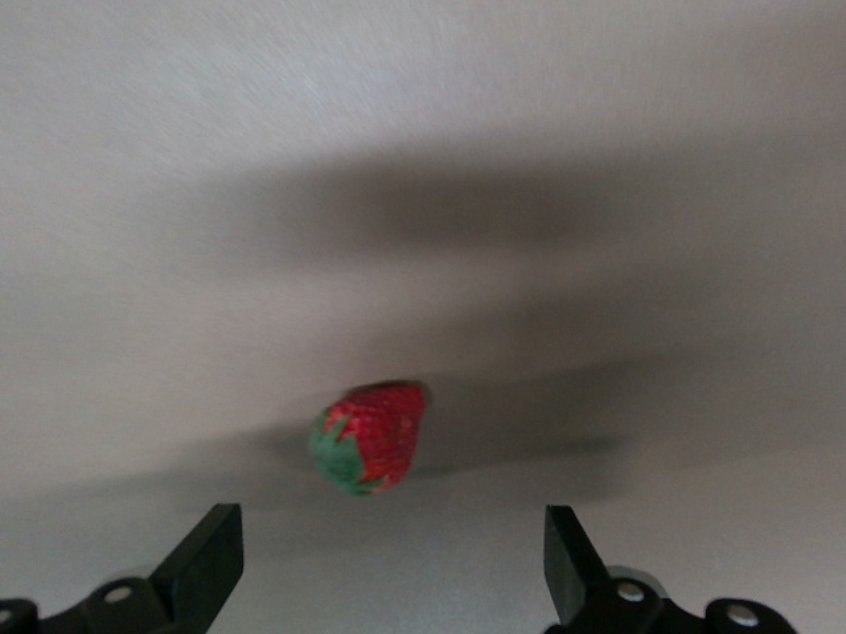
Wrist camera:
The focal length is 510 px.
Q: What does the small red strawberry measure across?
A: 3.2 cm wide.
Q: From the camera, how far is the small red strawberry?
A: 14.7 cm.
